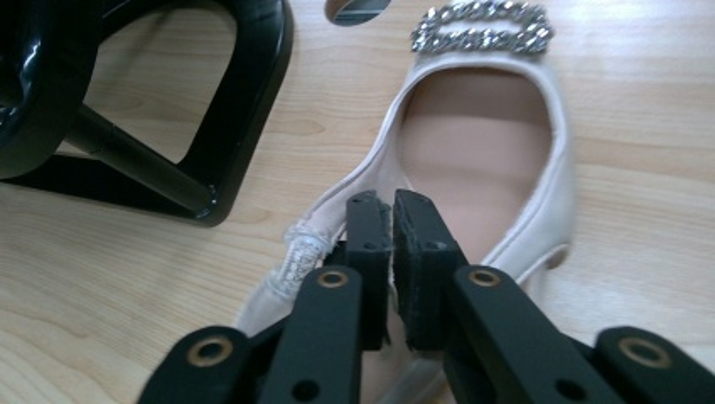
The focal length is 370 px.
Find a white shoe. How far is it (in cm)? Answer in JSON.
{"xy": [473, 145], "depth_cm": 17.7}
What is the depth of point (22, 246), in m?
0.255
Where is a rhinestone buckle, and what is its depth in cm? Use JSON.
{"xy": [525, 42], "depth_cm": 13.6}
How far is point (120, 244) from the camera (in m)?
0.227
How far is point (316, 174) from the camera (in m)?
0.203
